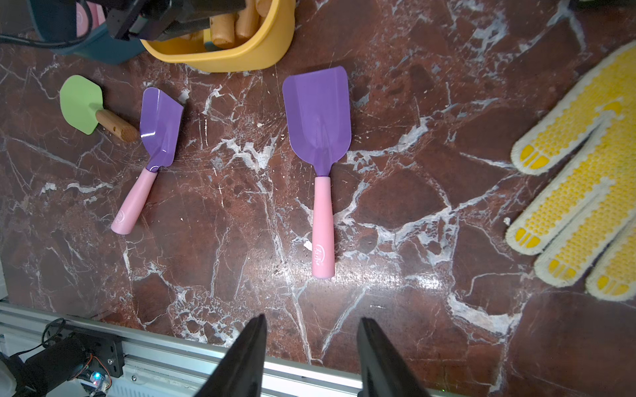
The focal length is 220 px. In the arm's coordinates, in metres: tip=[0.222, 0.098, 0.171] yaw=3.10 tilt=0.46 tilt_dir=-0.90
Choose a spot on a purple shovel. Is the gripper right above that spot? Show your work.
Purple shovel: pixel (162, 110)
Going straight down, the gripper lands at: (357, 229)
Offset right in the image: about -0.256 m
Offset up in the image: about 0.133 m
Image right, in the arm's axes = (cos(yaw), sin(yaw)) = (cos(3.10), sin(3.10)) = (-0.999, 0.042)
Image up, in the arm's axes = (-sin(yaw), cos(yaw)) = (-0.042, -0.999)
Move = offset right * image right + offset up * image up = -0.256 * (-0.999, 0.042) + 0.133 * (-0.042, -0.999) = (0.250, -0.144) m
Goal = tip + move = (0.222, 0.098) + (0.250, -0.144) = (0.472, -0.046) m
Distance to move = sqrt(0.250^2 + (-0.144)^2) = 0.289 m
Lined up (within 0.02 m)? 0.289 >= 0.02, so no
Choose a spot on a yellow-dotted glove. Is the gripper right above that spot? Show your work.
Yellow-dotted glove: pixel (548, 229)
Going straight down, the gripper lands at: (357, 229)
Offset right in the image: about 0.167 m
Offset up in the image: about 0.016 m
Image right, in the arm's axes = (cos(yaw), sin(yaw)) = (cos(3.10), sin(3.10)) = (-0.999, 0.042)
Image up, in the arm's axes = (-sin(yaw), cos(yaw)) = (-0.042, -0.999)
Move = offset right * image right + offset up * image up = 0.167 * (-0.999, 0.042) + 0.016 * (-0.042, -0.999) = (-0.168, -0.009) m
Goal = tip + move = (0.222, 0.098) + (-0.168, -0.009) = (0.054, 0.089) m
Distance to move = sqrt((-0.168)^2 + (-0.009)^2) = 0.168 m
Lined up (within 0.02 m)? 0.168 >= 0.02, so no
